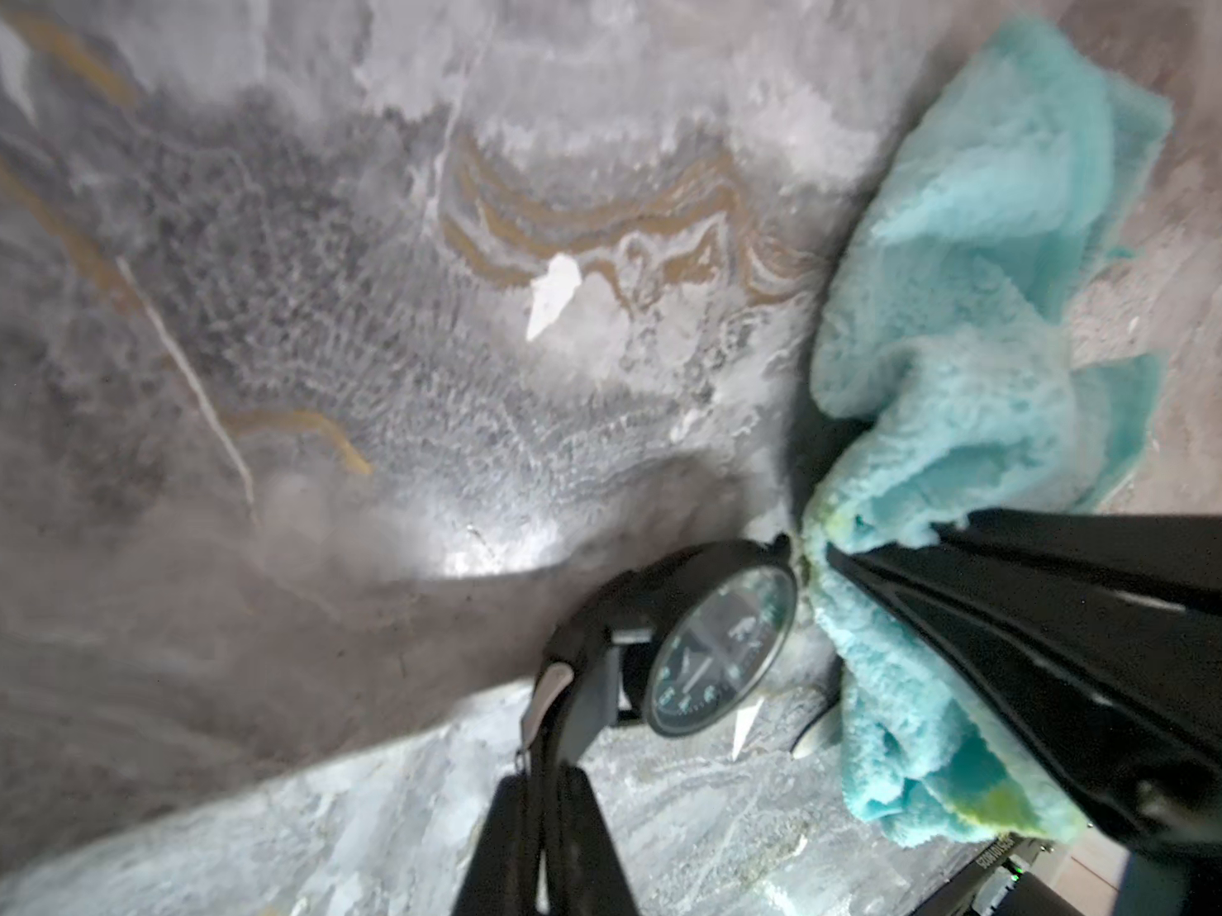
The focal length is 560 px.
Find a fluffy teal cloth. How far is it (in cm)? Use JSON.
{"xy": [1017, 176], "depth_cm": 10.6}
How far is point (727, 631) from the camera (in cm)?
11.1
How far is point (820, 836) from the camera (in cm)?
21.7
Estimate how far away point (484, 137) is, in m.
0.073
